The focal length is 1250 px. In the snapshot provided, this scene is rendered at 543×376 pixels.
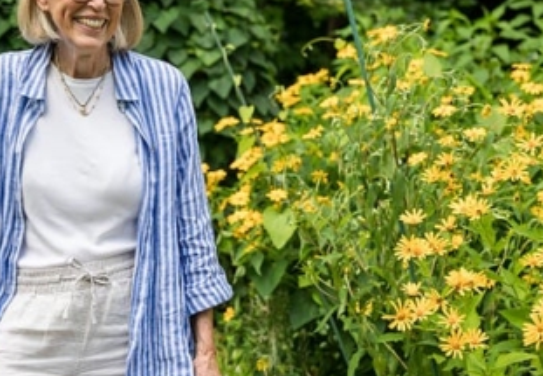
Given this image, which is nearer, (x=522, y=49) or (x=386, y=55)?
(x=386, y=55)

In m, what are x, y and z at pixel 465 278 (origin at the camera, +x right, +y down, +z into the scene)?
(0.37, 0.17, 2.40)

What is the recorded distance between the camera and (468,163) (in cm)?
300

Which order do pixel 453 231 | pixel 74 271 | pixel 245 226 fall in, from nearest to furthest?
pixel 74 271
pixel 453 231
pixel 245 226

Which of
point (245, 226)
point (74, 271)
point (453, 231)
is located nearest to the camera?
point (74, 271)

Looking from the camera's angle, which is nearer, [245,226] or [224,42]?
[245,226]

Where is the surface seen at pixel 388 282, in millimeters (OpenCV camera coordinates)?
(260, 210, 2812)

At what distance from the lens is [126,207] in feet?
7.87

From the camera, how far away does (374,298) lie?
9.44ft

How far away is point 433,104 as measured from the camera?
3.42 meters

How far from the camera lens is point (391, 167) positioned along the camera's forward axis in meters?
2.91

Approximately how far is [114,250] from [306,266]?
0.74 metres

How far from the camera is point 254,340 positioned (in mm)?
4087

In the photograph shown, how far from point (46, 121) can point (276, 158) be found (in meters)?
1.50

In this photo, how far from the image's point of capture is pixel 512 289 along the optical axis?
2.55 meters

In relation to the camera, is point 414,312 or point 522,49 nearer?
point 414,312

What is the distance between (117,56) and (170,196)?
0.30 metres

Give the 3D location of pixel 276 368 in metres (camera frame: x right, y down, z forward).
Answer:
(0.02, 0.55, 3.88)

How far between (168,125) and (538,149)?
124cm

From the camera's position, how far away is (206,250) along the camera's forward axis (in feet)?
8.23

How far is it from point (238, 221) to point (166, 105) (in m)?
1.26

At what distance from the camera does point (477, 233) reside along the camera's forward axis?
2.92m

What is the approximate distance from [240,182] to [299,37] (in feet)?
18.4
